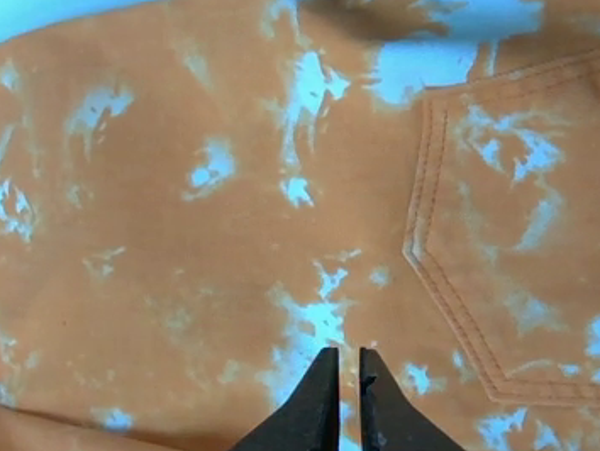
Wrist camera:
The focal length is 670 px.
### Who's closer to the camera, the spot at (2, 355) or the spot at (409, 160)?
The spot at (409, 160) is closer.

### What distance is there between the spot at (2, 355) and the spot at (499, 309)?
That's roughly 26.7 cm.

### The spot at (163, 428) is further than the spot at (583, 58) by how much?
By about 8.8 cm.

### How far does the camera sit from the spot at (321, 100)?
Approximately 26.9 cm.

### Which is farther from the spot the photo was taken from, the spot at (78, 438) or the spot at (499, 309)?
That's the spot at (78, 438).

